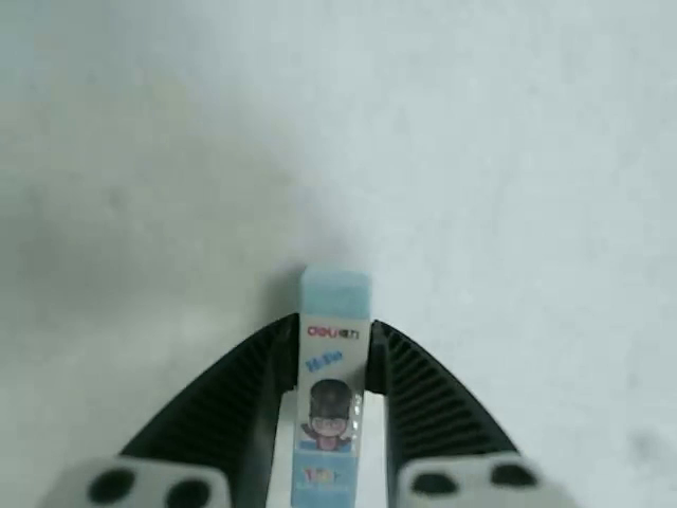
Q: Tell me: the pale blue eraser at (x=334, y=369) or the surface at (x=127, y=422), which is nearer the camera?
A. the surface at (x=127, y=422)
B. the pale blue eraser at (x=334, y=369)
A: B.
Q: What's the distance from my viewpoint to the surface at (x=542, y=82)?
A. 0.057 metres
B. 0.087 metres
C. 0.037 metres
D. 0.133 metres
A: D.
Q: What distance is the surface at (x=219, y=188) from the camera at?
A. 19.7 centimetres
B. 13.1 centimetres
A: B.
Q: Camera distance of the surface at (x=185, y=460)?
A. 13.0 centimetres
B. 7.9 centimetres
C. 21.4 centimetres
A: B.
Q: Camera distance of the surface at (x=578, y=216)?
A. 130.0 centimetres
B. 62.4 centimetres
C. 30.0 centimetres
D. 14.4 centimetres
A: D.
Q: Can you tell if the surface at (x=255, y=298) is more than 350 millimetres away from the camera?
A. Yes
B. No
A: B.
